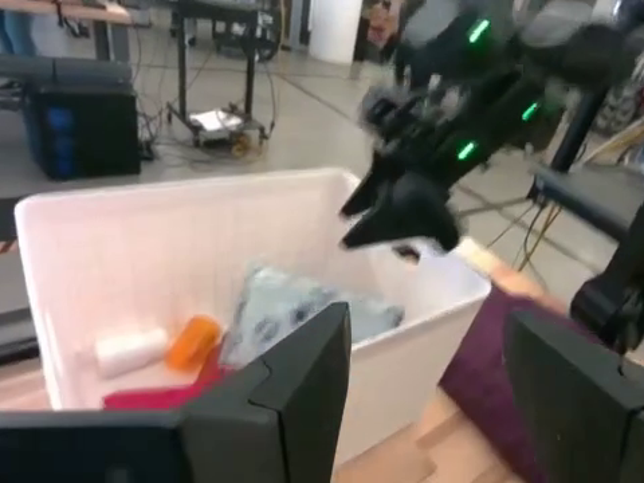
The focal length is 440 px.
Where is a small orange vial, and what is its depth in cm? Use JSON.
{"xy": [197, 341], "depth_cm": 53.0}
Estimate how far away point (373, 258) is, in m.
0.610
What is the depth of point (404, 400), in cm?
46.5
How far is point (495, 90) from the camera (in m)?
0.327
